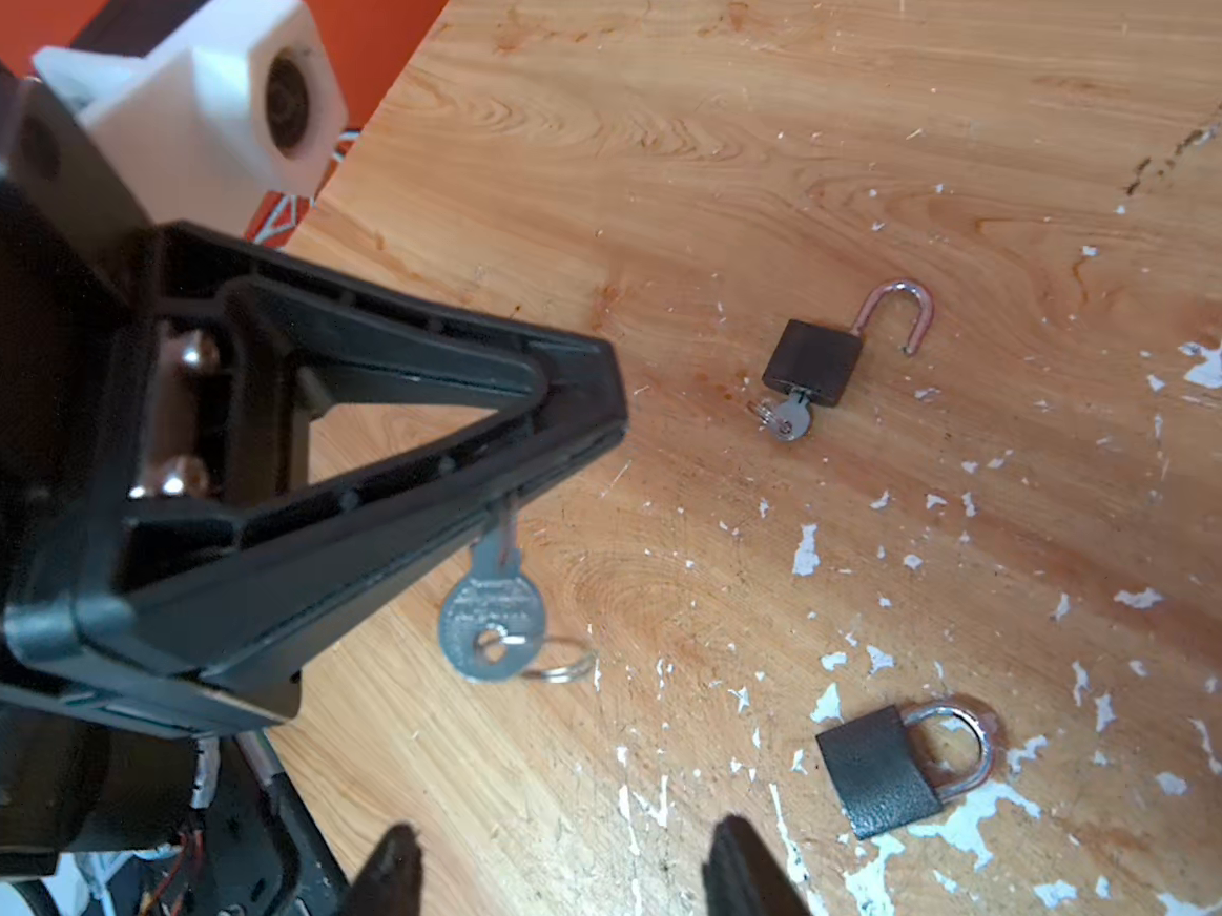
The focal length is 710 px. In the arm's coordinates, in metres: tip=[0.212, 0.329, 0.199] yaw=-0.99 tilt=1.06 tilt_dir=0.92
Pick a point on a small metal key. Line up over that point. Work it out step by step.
Small metal key: at (490, 623)
Where the gripper would land: (845, 854)
Offset right in the picture ≈ -0.008 m
Offset up in the picture ≈ 0.029 m
Picture right, in the arm's axes = (cos(yaw), sin(yaw)) = (cos(-0.99), sin(-0.99)) = (0.549, -0.836)
Picture up, in the arm's axes = (-sin(yaw), cos(yaw)) = (0.836, 0.549)
Move = offset right · picture right + offset up · picture up = -0.008 · (0.549, -0.836) + 0.029 · (0.836, 0.549) = (0.020, 0.023) m
New position = tip + move = (0.212, 0.329) + (0.020, 0.023) = (0.232, 0.352) m
Distance to move = √(0.020² + 0.023²) = 0.030 m
Lined up before moving (within 0.02 m)? 0.030 ≥ 0.02, so no
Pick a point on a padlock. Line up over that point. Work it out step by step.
Padlock: at (882, 785)
Where the gripper would land: (845, 854)
Offset right in the picture ≈ 0.017 m
Offset up in the picture ≈ 0.019 m
Picture right, in the arm's axes = (cos(yaw), sin(yaw)) = (cos(-0.99), sin(-0.99)) = (0.549, -0.836)
Picture up, in the arm's axes = (-sin(yaw), cos(yaw)) = (0.836, 0.549)
Move = offset right · picture right + offset up · picture up = 0.017 · (0.549, -0.836) + 0.019 · (0.836, 0.549) = (0.025, -0.004) m
New position = tip + move = (0.212, 0.329) + (0.025, -0.004) = (0.237, 0.325) m
Distance to move = √(0.025² + (-0.004)²) = 0.025 m
Lined up before moving (within 0.02 m)? 0.025 ≥ 0.02, so no
